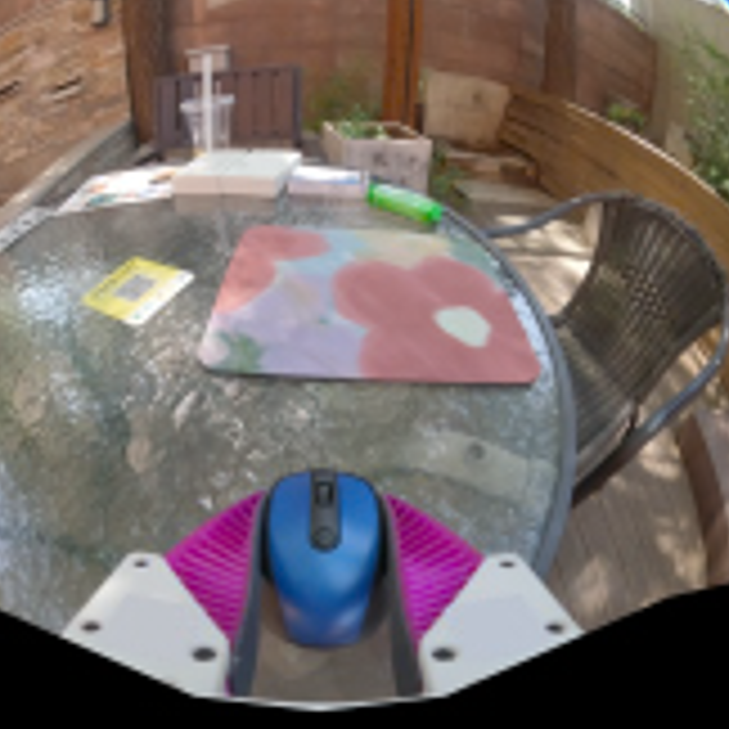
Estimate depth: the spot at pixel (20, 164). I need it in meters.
around 2.016 m
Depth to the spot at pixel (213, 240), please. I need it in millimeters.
around 372 mm
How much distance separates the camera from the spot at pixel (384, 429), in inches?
around 9.4 in
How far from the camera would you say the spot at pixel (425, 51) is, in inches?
around 99.6 in
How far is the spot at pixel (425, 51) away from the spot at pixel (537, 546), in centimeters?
around 364.6 cm
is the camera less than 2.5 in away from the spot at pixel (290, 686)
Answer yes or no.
no
